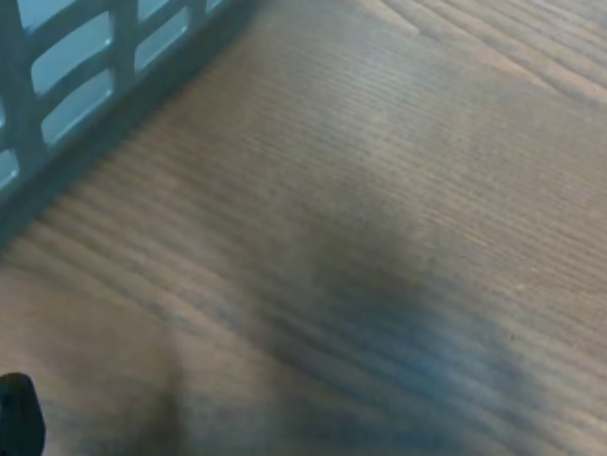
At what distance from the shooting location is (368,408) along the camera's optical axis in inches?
7.59

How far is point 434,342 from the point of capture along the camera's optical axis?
207mm

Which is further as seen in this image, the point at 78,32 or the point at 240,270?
the point at 240,270

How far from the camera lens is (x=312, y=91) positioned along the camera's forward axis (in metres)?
0.255

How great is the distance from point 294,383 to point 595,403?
107 mm

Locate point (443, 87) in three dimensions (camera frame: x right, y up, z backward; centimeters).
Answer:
(6.5, 6.5, -26.9)

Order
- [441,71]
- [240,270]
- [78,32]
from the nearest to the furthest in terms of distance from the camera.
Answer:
[78,32]
[240,270]
[441,71]

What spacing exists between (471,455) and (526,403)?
28 mm

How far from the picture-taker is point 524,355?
210mm

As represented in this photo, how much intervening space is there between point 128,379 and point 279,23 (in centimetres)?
16.8

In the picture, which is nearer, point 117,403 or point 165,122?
point 117,403

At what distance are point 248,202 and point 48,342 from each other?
79mm

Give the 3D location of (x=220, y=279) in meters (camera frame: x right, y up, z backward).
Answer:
(-0.027, -0.017, -0.207)

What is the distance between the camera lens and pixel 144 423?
0.595ft

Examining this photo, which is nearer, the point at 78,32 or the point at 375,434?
the point at 78,32

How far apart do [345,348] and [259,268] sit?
1.59 inches

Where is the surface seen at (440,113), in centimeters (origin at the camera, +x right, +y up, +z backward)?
(6.1, 5.1, -26.1)

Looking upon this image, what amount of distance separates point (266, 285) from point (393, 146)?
0.272ft

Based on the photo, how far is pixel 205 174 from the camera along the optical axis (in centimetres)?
22.6

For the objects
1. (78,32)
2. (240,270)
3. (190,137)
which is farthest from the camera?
(190,137)

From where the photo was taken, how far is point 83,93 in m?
0.177

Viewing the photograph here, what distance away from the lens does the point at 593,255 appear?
0.236 m

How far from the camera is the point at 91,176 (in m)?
0.218
